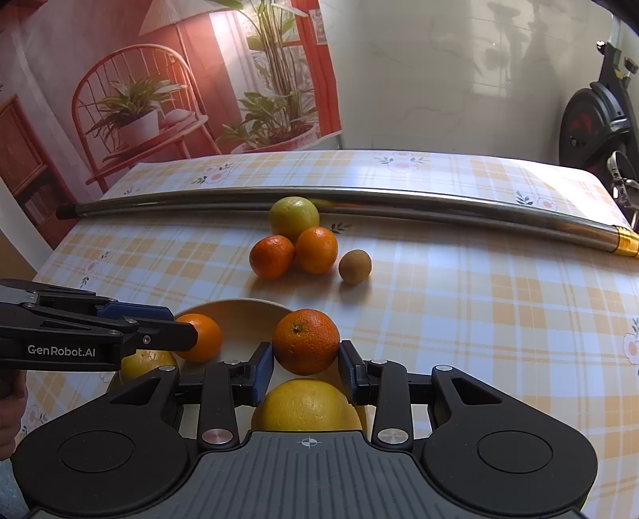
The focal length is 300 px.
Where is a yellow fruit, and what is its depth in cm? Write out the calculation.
Pixel: (356, 265)
Edges: (339, 274), (370, 259)
Apparent span = √((370 - 339)² + (274 - 259)²) = 34 px
True span ≈ 2.6 cm
Distance = focal length × true span / apparent span = 300 × 2.6 / 34 = 22.9 cm
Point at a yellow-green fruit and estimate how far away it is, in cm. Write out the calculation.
Pixel: (291, 215)
Edges: (272, 231), (312, 203)
Apparent span = √((312 - 272)² + (231 - 203)²) = 49 px
True span ≈ 4.4 cm
Distance = focal length × true span / apparent span = 300 × 4.4 / 49 = 26.9 cm
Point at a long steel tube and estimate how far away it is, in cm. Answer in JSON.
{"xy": [340, 201], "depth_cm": 27.8}
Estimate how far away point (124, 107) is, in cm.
66.7
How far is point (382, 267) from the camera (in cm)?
24.1
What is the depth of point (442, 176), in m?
0.311
